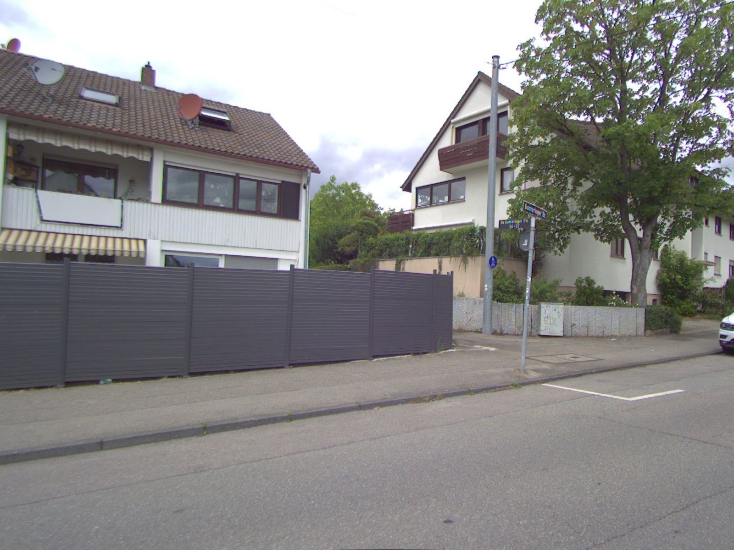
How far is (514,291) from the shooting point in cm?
1651

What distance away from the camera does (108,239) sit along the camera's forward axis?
44.0 feet

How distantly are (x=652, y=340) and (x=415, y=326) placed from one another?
7740 millimetres

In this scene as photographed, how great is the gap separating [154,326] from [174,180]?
13070 mm

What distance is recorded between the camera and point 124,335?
24.8 feet

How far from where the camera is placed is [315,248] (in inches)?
1045

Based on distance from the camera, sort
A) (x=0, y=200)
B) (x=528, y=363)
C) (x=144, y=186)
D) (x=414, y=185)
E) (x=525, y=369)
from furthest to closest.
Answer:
1. (x=414, y=185)
2. (x=144, y=186)
3. (x=0, y=200)
4. (x=528, y=363)
5. (x=525, y=369)

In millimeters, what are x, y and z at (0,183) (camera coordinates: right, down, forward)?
(-9675, -2330, 12470)

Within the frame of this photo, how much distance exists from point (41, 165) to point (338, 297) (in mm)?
11313

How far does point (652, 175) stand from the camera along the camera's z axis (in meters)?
14.4

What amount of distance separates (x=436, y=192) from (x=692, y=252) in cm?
1652

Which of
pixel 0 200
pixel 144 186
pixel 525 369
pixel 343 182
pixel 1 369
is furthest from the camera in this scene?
pixel 343 182

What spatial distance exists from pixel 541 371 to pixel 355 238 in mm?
17574

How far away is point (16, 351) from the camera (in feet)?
22.8

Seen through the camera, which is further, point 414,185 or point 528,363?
point 414,185

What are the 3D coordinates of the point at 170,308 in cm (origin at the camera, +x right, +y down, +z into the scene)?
(-337, 56, 794)

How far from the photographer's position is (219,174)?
59.3ft

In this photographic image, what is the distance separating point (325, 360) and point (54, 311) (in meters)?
4.66

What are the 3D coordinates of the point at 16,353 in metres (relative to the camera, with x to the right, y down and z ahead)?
(-5.18, 1.12, 6.96)

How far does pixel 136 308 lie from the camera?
25.2ft

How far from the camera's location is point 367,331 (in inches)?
383

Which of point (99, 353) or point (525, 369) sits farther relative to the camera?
point (525, 369)

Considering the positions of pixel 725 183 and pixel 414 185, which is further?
pixel 414 185
